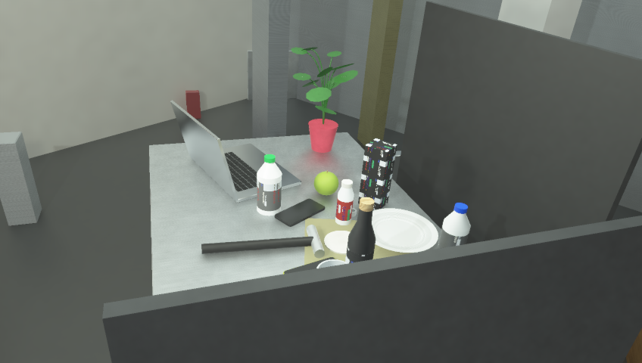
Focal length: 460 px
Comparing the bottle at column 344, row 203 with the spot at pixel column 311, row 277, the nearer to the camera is the spot at pixel column 311, row 277.
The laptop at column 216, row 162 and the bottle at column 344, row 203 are 0.40 m apart.
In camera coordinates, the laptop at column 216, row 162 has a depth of 1.32 m.
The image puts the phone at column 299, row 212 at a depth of 1.30 m.
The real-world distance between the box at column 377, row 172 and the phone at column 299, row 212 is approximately 0.25 m.
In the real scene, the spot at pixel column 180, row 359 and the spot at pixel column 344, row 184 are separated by 0.80 m, point to point.
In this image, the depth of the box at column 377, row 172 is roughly 1.30 m.
